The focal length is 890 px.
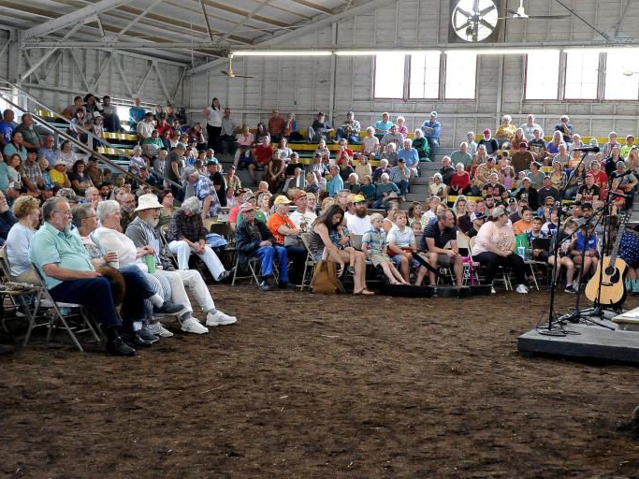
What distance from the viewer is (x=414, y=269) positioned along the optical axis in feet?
37.8

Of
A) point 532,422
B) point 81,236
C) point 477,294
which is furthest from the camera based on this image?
point 477,294

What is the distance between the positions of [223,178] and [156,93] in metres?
7.27

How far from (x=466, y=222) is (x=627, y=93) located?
9265 mm

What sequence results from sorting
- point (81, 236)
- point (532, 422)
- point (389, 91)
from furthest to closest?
point (389, 91), point (81, 236), point (532, 422)

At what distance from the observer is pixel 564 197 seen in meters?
16.2

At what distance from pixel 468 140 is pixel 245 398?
15389 mm

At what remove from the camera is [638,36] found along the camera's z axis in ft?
66.5

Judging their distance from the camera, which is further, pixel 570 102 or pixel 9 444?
pixel 570 102

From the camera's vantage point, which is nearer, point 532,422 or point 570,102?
point 532,422

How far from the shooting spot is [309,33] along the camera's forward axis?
2251cm

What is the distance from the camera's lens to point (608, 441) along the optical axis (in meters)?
4.31

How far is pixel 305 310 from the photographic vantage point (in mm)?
8735

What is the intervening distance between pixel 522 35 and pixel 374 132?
412cm

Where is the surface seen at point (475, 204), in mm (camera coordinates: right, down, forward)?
(2452, -551, 14153)

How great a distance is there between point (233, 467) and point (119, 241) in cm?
335

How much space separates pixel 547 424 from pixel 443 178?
541 inches

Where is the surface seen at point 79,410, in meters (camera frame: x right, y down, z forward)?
(-1.25, 0.89, 4.63)

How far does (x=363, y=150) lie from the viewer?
66.4 feet

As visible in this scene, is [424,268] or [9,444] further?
[424,268]

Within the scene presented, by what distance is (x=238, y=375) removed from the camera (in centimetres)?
558

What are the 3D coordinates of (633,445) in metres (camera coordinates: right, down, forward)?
(1.47, 0.97, 4.24)

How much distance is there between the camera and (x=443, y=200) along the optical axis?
54.0 feet
